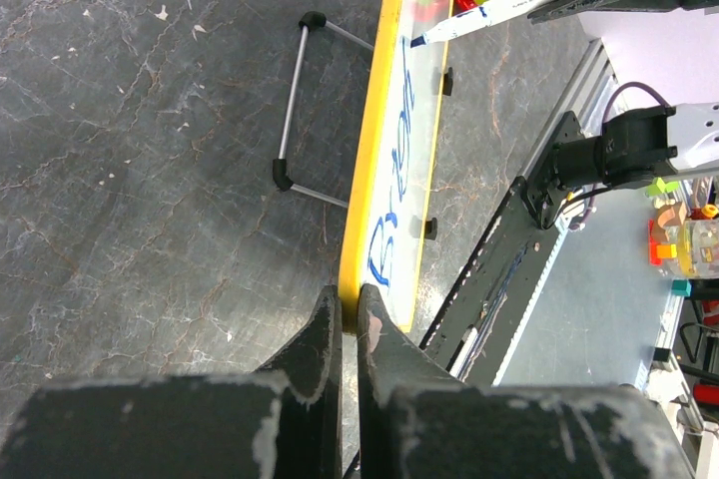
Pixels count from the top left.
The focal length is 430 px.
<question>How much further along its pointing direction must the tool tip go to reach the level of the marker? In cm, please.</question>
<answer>approx. 10.5 cm</answer>
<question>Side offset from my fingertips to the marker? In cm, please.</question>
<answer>4.6 cm right</answer>
